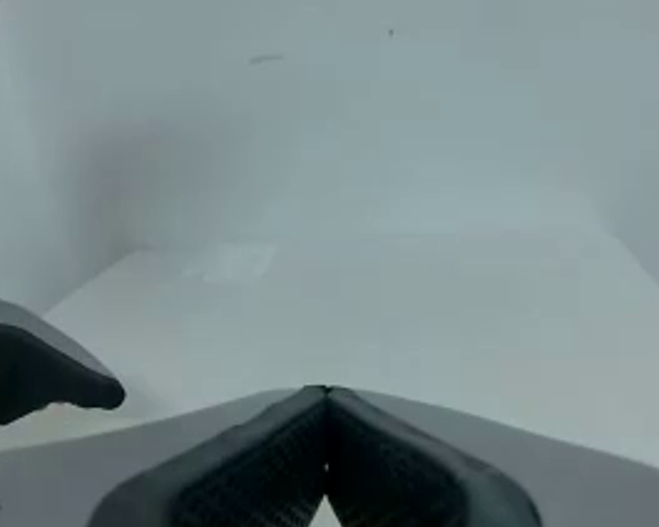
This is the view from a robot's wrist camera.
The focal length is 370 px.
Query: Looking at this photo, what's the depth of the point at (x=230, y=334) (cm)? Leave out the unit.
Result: 41.9
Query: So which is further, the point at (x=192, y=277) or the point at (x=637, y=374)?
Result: point at (x=192, y=277)
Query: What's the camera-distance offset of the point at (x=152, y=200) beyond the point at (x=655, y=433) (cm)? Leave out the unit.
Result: 40.3
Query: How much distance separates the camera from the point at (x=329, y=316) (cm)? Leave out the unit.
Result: 41.7
